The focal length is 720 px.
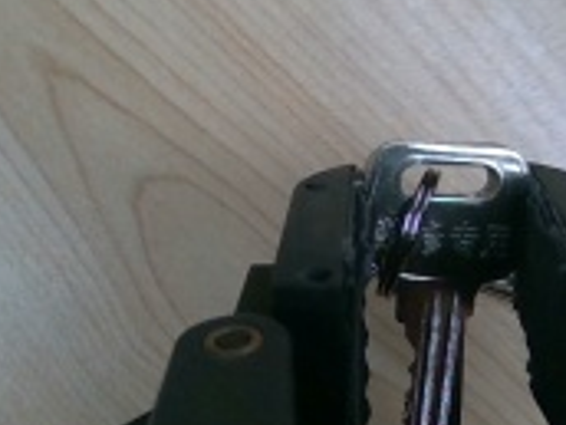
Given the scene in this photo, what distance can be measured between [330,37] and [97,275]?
0.07 m

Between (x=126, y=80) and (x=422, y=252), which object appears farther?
(x=126, y=80)

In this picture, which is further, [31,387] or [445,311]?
[31,387]

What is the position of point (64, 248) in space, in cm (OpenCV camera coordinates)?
(-4.2, 0.7, 14.6)

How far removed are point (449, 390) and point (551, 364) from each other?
0.050 feet

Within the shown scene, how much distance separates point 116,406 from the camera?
5.70 inches

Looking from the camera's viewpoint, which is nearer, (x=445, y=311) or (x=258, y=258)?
(x=445, y=311)

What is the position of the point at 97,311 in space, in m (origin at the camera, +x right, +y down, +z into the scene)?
(-0.035, 0.019, 0.145)

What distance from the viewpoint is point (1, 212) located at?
0.483 feet

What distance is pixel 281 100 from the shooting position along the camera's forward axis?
140 mm

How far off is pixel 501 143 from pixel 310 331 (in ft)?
0.24

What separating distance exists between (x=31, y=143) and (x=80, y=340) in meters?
0.04

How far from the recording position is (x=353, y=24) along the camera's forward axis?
13.8 cm

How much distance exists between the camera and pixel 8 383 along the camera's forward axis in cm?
14.7

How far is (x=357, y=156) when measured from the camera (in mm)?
138

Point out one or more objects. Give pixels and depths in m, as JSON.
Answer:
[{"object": "small metal key", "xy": [439, 284], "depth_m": 0.098}]

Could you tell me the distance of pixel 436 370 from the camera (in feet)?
0.31

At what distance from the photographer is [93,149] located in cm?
14.5
